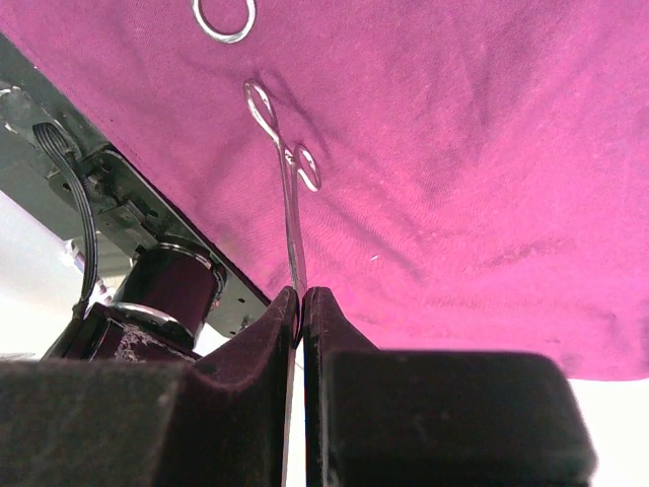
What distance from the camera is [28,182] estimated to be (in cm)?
26.4

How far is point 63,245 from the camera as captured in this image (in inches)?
12.34

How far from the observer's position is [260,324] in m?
0.101

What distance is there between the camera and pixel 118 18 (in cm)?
17.7

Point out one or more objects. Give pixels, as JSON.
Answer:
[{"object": "small steel forceps", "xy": [289, 194]}]

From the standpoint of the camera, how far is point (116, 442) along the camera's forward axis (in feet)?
0.095

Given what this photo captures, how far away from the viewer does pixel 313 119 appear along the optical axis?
0.201m

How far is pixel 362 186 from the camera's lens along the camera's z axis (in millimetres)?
228

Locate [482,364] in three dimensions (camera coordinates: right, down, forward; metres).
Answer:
(0.013, 0.010, 0.033)

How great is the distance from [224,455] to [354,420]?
1.8cm

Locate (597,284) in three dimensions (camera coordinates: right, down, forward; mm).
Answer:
(178, 24, 257)

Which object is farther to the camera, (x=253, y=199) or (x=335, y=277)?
(x=335, y=277)

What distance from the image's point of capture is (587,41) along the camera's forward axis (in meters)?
0.158

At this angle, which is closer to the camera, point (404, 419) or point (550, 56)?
point (404, 419)

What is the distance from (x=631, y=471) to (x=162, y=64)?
443 millimetres

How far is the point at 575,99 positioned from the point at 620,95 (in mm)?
17

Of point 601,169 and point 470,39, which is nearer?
point 470,39

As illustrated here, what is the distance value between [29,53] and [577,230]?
305mm
